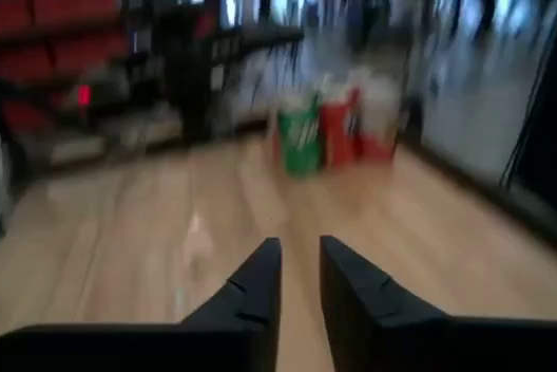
The physical length of the green can comes to roughly 13cm.
The estimated width of the green can is 6cm.
The depth of the green can is 51cm.
